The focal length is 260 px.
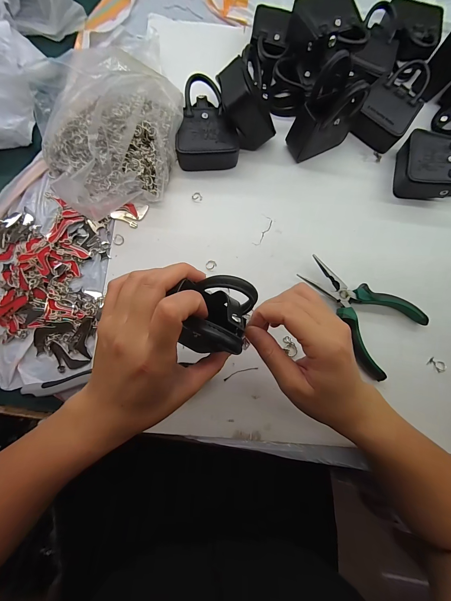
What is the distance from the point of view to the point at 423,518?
0.230 metres

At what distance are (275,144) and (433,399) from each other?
1.234ft

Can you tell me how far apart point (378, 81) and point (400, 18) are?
11.0 centimetres

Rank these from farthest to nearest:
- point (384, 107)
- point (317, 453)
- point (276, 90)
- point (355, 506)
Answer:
1. point (355, 506)
2. point (276, 90)
3. point (384, 107)
4. point (317, 453)

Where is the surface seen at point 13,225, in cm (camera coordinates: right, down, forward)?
(-25.7, -9.1, 31.1)

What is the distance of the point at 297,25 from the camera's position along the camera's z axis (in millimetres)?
312

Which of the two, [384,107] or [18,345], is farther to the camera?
[384,107]

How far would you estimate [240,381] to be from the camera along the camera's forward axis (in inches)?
11.72

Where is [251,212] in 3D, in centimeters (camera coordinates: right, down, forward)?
(3.3, -11.5, 33.3)

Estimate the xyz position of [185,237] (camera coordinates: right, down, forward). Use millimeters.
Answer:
(-50, -80, 324)

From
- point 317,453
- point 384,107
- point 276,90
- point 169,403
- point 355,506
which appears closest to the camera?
point 169,403

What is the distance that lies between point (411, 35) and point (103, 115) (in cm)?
42.2

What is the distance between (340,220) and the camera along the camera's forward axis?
0.346 m

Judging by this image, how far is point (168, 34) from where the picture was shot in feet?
1.193

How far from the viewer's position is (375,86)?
0.334 metres

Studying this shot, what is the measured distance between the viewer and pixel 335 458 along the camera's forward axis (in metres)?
0.290

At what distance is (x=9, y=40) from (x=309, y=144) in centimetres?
37.5

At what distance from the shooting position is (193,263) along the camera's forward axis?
1.049 feet

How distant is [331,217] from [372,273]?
0.091m

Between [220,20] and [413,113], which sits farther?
[220,20]

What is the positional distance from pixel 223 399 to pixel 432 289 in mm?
297

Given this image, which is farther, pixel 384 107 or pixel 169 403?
pixel 384 107

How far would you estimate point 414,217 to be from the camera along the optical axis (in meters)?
0.354
